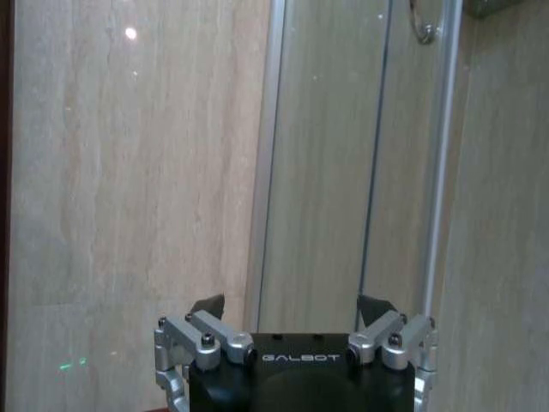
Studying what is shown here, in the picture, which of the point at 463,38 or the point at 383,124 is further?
the point at 463,38

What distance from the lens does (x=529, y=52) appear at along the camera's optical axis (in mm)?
933

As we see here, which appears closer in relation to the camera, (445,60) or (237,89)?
(445,60)

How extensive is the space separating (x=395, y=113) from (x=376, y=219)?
0.118 metres

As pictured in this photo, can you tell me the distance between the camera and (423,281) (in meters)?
0.375

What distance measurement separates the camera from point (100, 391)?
2.078 feet

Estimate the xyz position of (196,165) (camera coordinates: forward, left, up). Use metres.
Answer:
(0.682, 0.201, 0.080)

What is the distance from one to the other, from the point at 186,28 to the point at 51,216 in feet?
1.380

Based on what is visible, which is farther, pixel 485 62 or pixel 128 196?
pixel 485 62

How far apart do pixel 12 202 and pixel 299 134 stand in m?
0.588

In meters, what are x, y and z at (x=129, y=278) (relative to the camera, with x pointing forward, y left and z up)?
(0.641, 0.341, -0.120)

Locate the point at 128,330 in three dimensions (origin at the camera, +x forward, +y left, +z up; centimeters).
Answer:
(64.7, 34.9, -21.1)

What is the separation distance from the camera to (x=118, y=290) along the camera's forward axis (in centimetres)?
63.2

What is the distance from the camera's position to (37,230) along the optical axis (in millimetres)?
564

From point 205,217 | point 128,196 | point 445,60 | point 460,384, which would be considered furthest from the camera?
point 460,384

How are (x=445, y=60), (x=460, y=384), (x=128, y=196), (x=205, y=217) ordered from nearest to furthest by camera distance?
1. (x=445, y=60)
2. (x=128, y=196)
3. (x=205, y=217)
4. (x=460, y=384)

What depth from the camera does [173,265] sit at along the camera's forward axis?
67.7 cm

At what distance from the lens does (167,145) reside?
65.2cm

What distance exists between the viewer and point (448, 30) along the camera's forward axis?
36.7cm

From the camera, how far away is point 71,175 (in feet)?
1.905

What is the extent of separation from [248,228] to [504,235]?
0.867m

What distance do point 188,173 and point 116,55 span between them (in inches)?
9.36

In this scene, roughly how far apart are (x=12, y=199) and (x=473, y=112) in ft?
4.588
